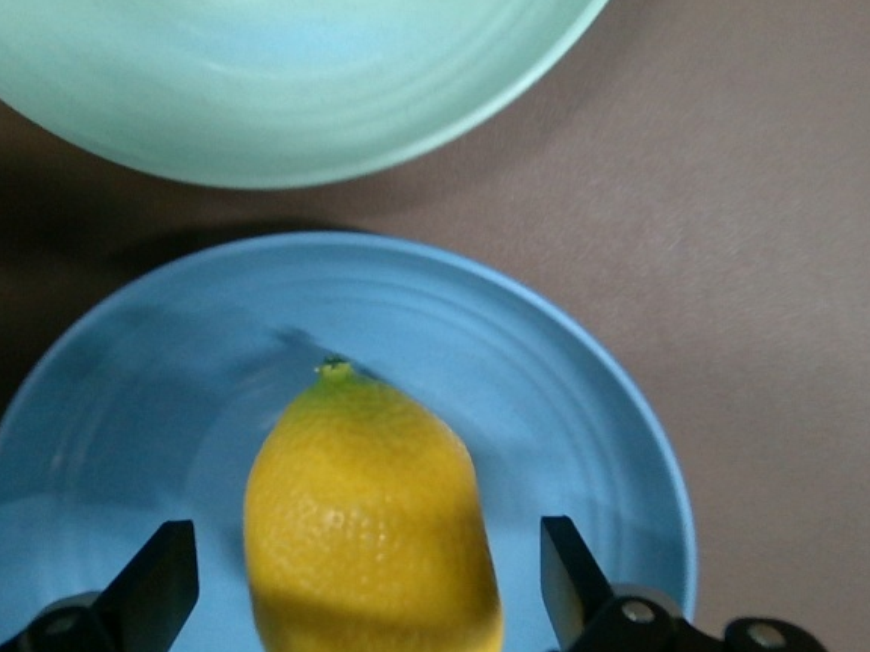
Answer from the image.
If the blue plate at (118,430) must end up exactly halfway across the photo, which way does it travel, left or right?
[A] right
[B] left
[A] right
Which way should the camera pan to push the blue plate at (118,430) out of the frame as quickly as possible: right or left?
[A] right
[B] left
[A] right
